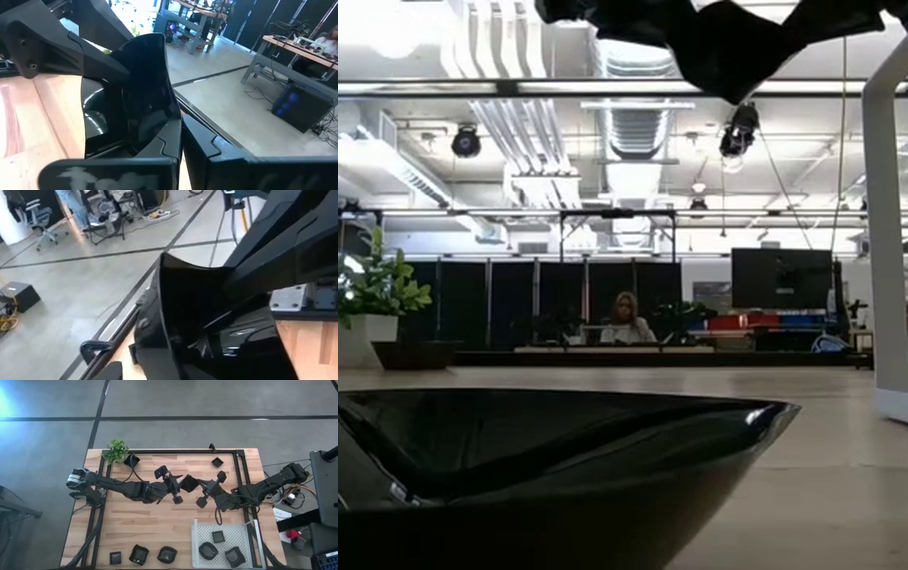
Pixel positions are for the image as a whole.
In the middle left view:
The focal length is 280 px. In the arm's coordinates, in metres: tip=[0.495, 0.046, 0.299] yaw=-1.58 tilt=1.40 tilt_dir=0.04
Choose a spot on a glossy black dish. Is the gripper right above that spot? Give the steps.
Glossy black dish: pixel (229, 354)
Where the gripper would land: (154, 375)
Offset right in the picture ≈ 0.036 m
Offset up in the picture ≈ 0.032 m
Picture right, in the arm's axes = (cos(yaw), sin(yaw)) = (cos(-1.58), sin(-1.58)) = (-0.009, -1.000)
Picture up, in the arm's axes = (-sin(yaw), cos(yaw)) = (1.000, -0.009)
Move = offset right · picture right + offset up · picture up = 0.036 · (-0.009, -1.000) + 0.032 · (1.000, -0.009) = (0.032, -0.036) m
New position = tip + move = (0.495, 0.046) + (0.032, -0.036) = (0.527, 0.010) m
Distance to move = √(0.032² + (-0.036)²) = 0.048 m
Lined up (within 0.02 m)? 0.048 ≥ 0.02, so no
